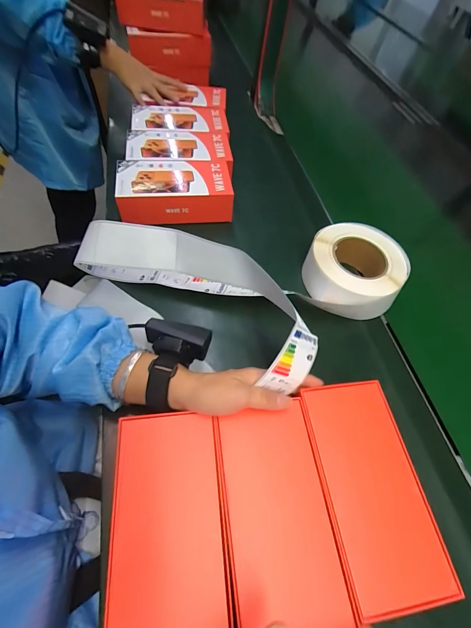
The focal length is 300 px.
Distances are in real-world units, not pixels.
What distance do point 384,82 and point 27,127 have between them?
1883 millimetres

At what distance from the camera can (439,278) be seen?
1627 mm

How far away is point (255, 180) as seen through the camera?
0.625 metres

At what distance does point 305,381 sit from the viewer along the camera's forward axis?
318 mm

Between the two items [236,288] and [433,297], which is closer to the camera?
[236,288]

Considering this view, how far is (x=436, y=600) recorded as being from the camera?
0.776ft

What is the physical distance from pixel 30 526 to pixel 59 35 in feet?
2.357

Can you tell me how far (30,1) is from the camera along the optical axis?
50.2cm

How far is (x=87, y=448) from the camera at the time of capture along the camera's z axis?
41.9cm

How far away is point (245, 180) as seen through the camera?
627 mm

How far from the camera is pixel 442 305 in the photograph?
5.497ft

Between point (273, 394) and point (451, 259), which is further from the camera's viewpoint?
point (451, 259)

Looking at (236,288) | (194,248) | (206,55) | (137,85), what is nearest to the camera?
(194,248)

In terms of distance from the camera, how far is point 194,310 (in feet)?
1.468

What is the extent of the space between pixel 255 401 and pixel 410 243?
66.50 inches

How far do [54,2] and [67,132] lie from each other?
30.9cm

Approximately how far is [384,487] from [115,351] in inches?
11.65

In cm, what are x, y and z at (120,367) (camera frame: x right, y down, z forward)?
(-11.6, 5.4, 30.1)

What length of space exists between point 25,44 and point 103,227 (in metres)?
0.461

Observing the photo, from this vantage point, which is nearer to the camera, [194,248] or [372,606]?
[372,606]

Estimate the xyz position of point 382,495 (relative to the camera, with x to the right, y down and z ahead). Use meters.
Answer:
(0.139, 0.172, 0.282)

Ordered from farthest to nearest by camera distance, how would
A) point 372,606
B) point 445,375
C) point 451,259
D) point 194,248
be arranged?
point 451,259, point 445,375, point 194,248, point 372,606

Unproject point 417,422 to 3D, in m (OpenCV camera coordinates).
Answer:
(0.234, 0.139, 0.384)
